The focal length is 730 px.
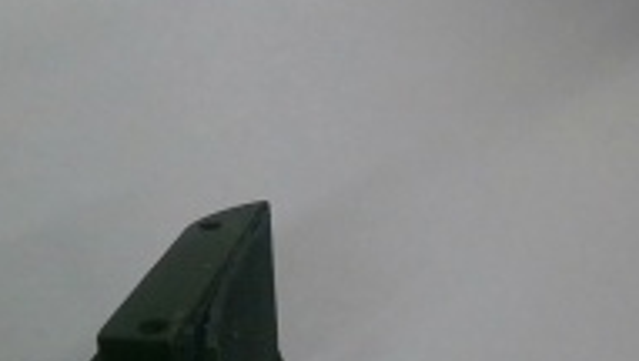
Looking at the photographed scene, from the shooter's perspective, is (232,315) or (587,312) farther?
(587,312)

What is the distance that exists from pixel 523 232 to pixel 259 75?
0.085m

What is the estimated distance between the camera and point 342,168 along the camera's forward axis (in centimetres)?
19.3

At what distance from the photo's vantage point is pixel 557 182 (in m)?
0.213

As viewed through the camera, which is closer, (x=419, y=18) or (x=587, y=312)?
(x=587, y=312)

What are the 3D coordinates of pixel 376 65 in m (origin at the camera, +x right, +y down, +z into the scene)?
(0.017, -0.033, 0.217)

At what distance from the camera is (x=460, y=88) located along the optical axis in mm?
222

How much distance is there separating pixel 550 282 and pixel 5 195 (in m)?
0.135

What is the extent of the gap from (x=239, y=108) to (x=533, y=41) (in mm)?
110

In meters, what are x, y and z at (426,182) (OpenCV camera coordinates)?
(0.030, 0.001, 0.199)

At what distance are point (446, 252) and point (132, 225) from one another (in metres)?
0.078

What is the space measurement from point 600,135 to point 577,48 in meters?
0.037

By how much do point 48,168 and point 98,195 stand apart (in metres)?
0.012

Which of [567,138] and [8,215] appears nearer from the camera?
[8,215]

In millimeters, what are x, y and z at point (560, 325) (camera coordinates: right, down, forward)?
(65, 39, 187)

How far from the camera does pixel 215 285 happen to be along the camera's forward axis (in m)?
0.082

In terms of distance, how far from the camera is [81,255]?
0.162 meters

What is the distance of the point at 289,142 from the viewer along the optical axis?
19.3cm

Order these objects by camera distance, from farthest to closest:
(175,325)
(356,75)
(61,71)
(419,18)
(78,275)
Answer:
(419,18), (356,75), (61,71), (78,275), (175,325)

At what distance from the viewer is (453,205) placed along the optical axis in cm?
19.8

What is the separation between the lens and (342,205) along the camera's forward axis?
0.187 meters

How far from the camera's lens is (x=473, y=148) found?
211 mm

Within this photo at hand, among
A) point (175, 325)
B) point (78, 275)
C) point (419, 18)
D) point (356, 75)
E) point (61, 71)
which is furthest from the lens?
point (419, 18)
